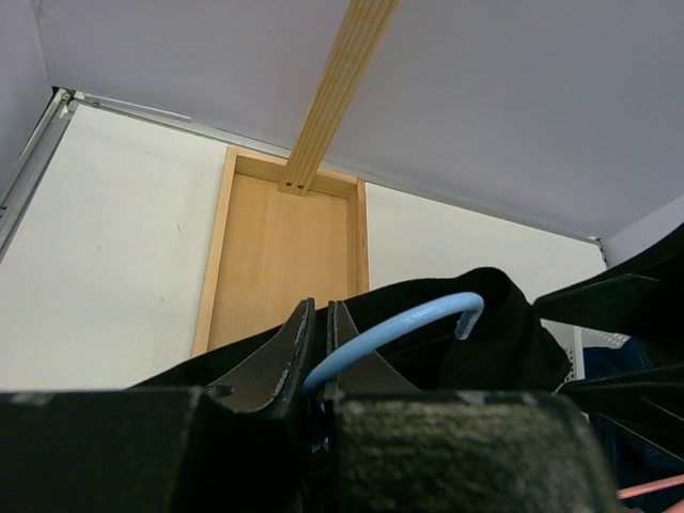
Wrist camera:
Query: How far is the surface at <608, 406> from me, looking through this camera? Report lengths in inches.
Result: Roughly 8.8 inches.
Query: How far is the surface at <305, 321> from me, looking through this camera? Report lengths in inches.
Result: Roughly 4.6 inches.
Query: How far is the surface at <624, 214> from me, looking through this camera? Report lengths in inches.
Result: Roughly 36.4 inches.
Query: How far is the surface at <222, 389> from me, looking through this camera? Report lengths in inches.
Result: Roughly 2.9 inches.
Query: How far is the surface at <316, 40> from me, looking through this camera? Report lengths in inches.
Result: Roughly 23.6 inches.
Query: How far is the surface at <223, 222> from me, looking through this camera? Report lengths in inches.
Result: Roughly 23.4 inches.
